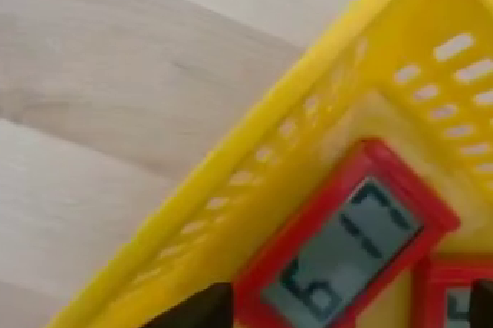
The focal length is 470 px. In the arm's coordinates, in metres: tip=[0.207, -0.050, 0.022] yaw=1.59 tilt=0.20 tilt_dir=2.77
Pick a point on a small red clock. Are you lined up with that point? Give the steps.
Small red clock: at (374, 219)
Spot straight below the gripper: (345, 277)
Offset right in the image ≈ 0.007 m
Offset up in the image ≈ 0.017 m
Image right, in the arm's axes = (cos(yaw), sin(yaw)) = (cos(1.59), sin(1.59)) = (-0.019, 1.000)
Image up, in the arm's axes = (-sin(yaw), cos(yaw)) = (-1.000, -0.019)
Move = offset right · image right + offset up · image up = 0.007 · (-0.019, 1.000) + 0.017 · (-1.000, -0.019) = (-0.017, 0.007) m
New position = tip + move = (0.207, -0.050) + (-0.017, 0.007) = (0.190, -0.043) m
Distance to move = √((-0.017)² + 0.007²) = 0.018 m
Lined up (within 0.02 m)? 0.018 < 0.02, so yes
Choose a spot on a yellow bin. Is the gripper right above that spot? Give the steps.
Yellow bin: at (437, 51)
Spot straight below the gripper: (345, 277)
Offset right in the image ≈ 0.017 m
Offset up in the image ≈ 0.057 m
Image right, in the arm's axes = (cos(yaw), sin(yaw)) = (cos(1.59), sin(1.59)) = (-0.019, 1.000)
Image up, in the arm's axes = (-sin(yaw), cos(yaw)) = (-1.000, -0.019)
Move = offset right · image right + offset up · image up = 0.017 · (-0.019, 1.000) + 0.057 · (-1.000, -0.019) = (-0.057, 0.016) m
New position = tip + move = (0.207, -0.050) + (-0.057, 0.016) = (0.150, -0.034) m
Distance to move = √((-0.057)² + 0.016²) = 0.059 m
Lined up (within 0.02 m)? 0.059 ≥ 0.02, so no
